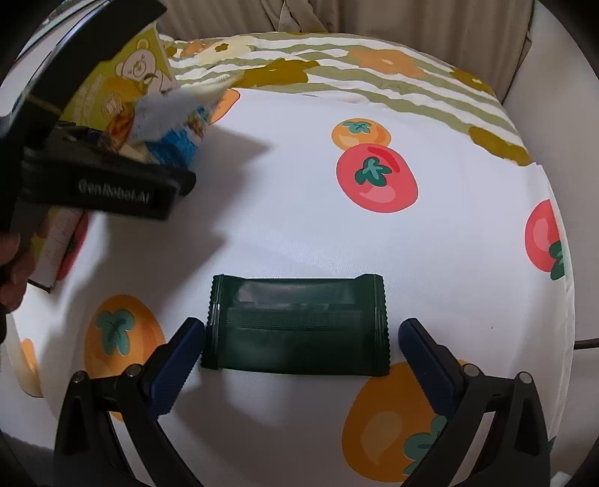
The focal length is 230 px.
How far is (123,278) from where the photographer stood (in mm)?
130

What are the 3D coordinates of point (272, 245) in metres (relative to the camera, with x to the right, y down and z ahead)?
(-0.016, -0.005, 0.131)

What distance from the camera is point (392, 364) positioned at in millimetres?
103

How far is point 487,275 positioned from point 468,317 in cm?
3.4

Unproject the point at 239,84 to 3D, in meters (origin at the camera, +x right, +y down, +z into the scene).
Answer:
(-0.181, -0.503, 0.523)

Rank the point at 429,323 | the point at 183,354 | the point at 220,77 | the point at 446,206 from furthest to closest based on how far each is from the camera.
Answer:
the point at 220,77 > the point at 446,206 > the point at 429,323 > the point at 183,354

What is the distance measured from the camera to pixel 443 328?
0.11 m

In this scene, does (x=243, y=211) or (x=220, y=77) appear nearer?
(x=243, y=211)

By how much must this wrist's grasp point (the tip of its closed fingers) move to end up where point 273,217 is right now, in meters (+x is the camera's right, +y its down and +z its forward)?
(-0.017, -0.060, 0.009)

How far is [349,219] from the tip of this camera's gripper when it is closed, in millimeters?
65

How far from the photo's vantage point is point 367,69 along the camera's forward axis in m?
0.53

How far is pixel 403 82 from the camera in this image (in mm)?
499

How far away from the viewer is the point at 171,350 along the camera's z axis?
0.254 feet

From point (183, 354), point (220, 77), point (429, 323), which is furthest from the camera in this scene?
point (220, 77)

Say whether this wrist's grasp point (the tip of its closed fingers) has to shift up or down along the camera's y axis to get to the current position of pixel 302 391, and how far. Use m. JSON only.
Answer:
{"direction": "down", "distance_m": 0.032}

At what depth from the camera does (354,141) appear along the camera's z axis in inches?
6.22

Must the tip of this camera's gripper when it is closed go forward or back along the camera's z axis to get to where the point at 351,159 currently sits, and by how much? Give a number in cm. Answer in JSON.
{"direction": "forward", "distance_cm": 2.2}

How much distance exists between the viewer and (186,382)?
105 millimetres

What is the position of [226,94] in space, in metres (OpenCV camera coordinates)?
(-0.084, -0.181, 0.204)

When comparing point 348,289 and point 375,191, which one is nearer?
point 348,289

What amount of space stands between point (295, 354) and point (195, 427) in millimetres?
78

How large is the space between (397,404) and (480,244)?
11.5cm

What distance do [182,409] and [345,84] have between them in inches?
27.86

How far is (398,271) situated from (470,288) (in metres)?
0.05

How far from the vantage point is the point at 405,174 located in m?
0.14

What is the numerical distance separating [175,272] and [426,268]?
153 millimetres

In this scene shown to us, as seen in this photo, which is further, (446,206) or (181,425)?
(446,206)
